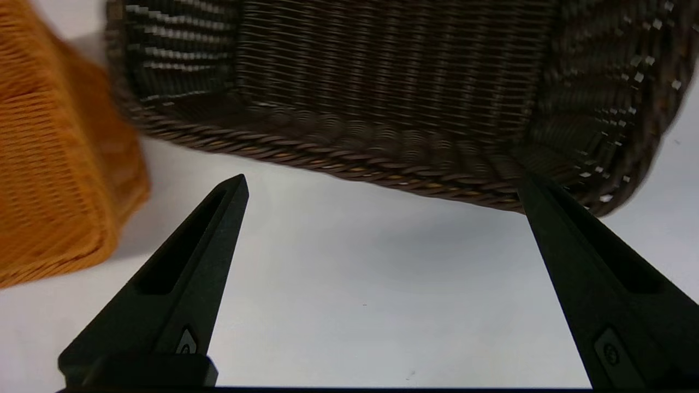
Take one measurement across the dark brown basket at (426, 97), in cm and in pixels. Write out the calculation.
True span ~ 31.7 cm
Edges: (119, 107), (677, 107)
Span in pixels = 677 - 119 = 558 px
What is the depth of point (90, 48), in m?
0.347
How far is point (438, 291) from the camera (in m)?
0.318
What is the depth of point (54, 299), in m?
0.404
